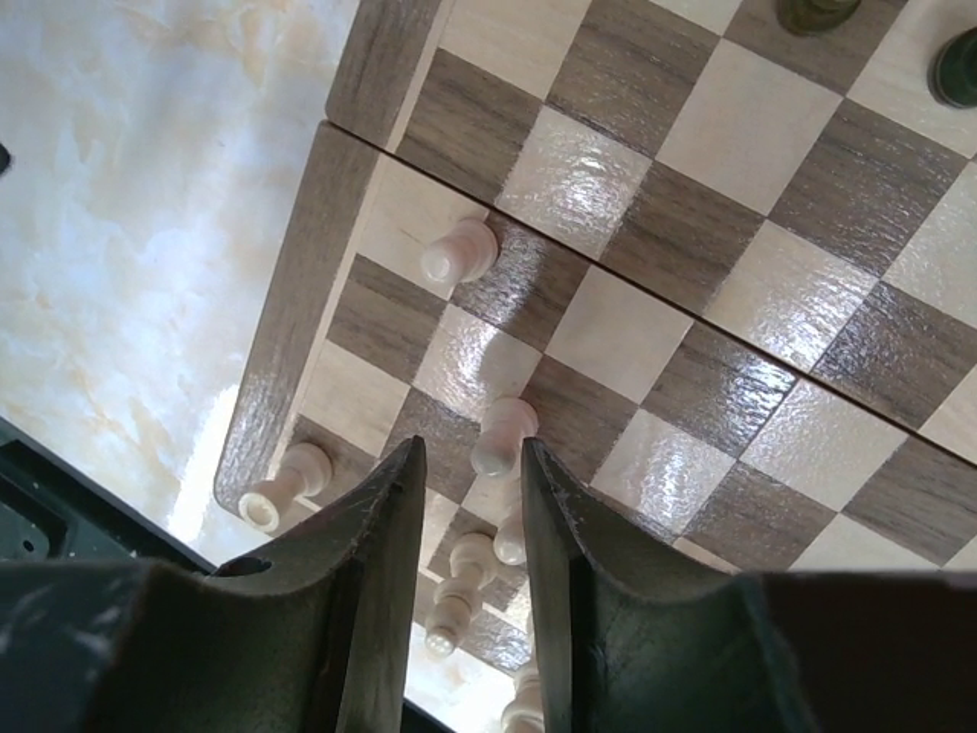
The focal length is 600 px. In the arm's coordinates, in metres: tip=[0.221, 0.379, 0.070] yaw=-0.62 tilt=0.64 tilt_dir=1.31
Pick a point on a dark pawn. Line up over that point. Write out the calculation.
Dark pawn: pixel (954, 64)
Going straight down, the gripper lands at: (480, 442)
Error right in the image ~ 0.095 m
Error up in the image ~ 0.089 m
Image right, in the arm's axes = (cos(yaw), sin(yaw)) = (cos(-0.62), sin(-0.62)) = (0.814, -0.581)
Image up, in the arm's axes = (-sin(yaw), cos(yaw)) = (0.581, 0.814)
Move = error right * image right + error up * image up = 0.095 * (0.814, -0.581) + 0.089 * (0.581, 0.814) = (0.129, 0.017) m
New position = tip + move = (0.221, 0.379) + (0.129, 0.017) = (0.350, 0.396) m
Length of the move = sqrt(0.129**2 + 0.017**2) = 0.130 m
Lined up before moving (within 0.02 m)? 0.130 >= 0.02, so no
